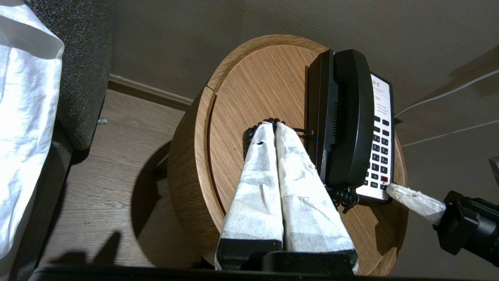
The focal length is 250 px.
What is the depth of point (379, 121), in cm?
40.4
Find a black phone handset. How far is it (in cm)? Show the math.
Location: (340, 106)
Endpoints: (340, 51), (340, 202)
Apparent span = 202 - 51 = 151 px
Actual span ≈ 22.1 cm
Distance from the camera = focal length · actual span / apparent span = 250 · 22.1 / 151 = 36.6 cm
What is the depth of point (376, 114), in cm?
40.3
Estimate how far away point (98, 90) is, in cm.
55.3
